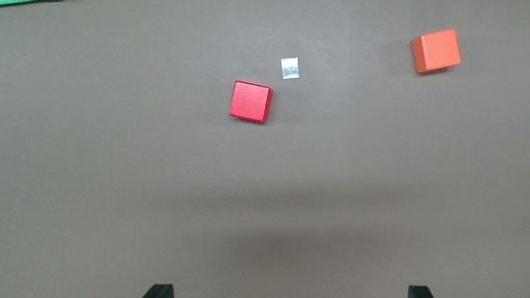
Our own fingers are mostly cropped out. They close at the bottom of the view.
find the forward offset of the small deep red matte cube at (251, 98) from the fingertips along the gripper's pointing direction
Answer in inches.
roughly 15 inches

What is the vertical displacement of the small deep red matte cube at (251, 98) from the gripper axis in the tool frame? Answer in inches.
up 4 inches

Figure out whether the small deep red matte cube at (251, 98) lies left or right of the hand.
left

